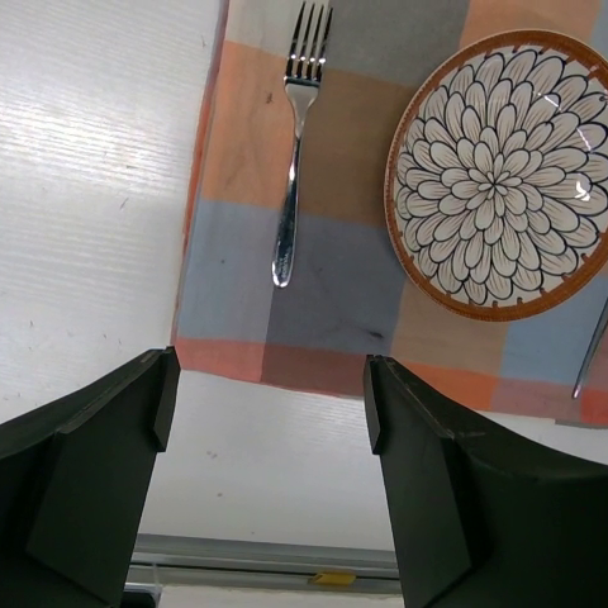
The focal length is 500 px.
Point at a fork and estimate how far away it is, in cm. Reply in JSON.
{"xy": [305, 66], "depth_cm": 34.0}
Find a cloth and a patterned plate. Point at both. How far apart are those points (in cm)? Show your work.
Cloth: at (351, 304), depth ~ 39.3 cm
Patterned plate: at (513, 170), depth ~ 38.4 cm
Gap across the image ~ 16.3 cm
Depth gap = 39.3 - 38.4 = 0.9 cm
Total distance = sqrt(gap across the image**2 + depth gap**2) = sqrt(16.3**2 + 0.9**2) = 16.3 cm
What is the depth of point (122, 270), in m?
0.360
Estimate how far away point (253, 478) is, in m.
0.429
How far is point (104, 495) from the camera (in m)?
0.102
